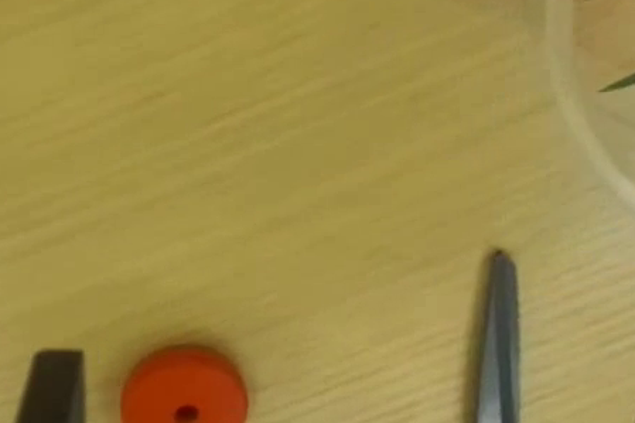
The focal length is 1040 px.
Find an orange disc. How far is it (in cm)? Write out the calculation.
Pixel: (187, 389)
Edges: (122, 405), (246, 405)
Size in the image = 246 - 122 = 124 px
Physical size ≈ 3.7 cm
Distance from the camera = focal length · physical size / size in the image = 1040 · 3.7 / 124 = 31.0 cm
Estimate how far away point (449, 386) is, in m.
0.317
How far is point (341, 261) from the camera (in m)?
0.294
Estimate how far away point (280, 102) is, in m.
0.272
